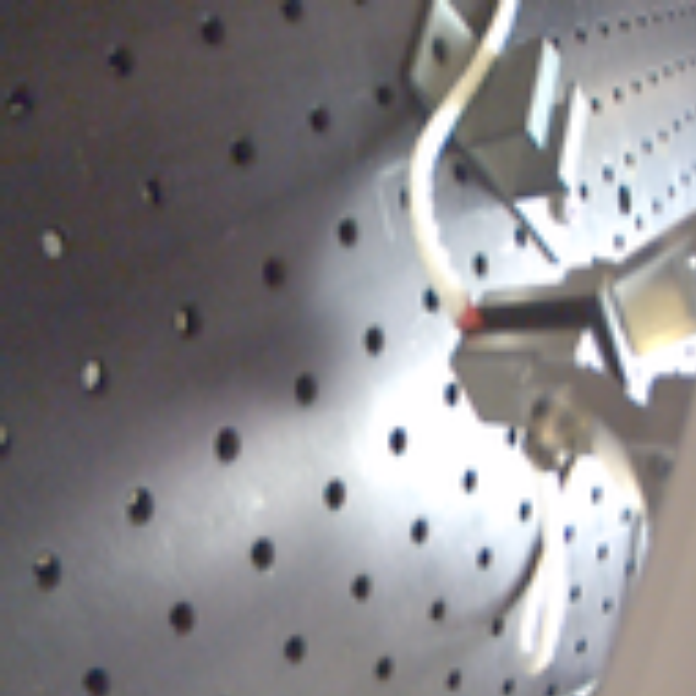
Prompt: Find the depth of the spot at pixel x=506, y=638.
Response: 206 mm

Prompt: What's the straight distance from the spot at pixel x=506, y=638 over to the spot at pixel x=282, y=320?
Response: 133 mm

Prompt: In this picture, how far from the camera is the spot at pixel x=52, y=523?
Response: 114 mm

